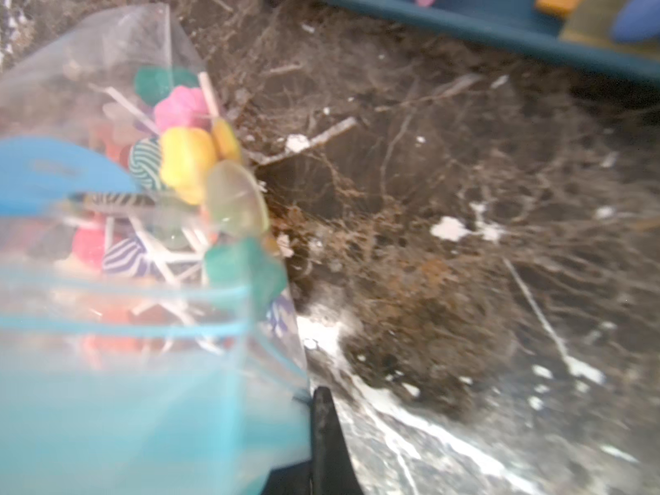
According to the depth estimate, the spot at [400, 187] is 10.0 cm from the camera.
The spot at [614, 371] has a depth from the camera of 9.0 cm.
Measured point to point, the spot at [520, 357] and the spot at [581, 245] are 3.7 cm apart.
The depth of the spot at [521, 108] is 8.8 cm.
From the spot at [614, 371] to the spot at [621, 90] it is 7.5 cm.
